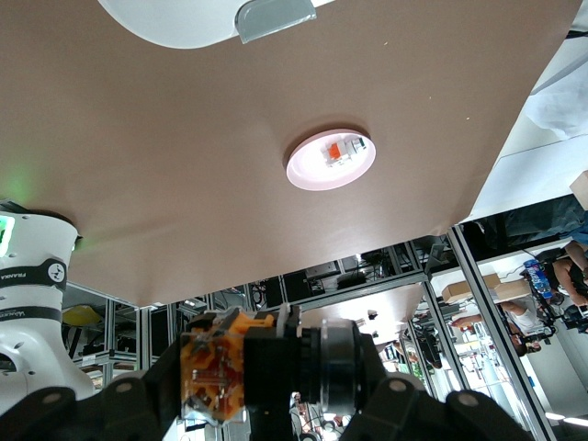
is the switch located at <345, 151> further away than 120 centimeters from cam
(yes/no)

no

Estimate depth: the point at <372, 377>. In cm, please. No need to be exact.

12

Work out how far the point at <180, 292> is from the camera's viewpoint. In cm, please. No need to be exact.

124

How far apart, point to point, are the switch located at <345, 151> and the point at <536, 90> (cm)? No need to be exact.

38

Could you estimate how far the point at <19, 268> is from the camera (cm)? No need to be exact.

63

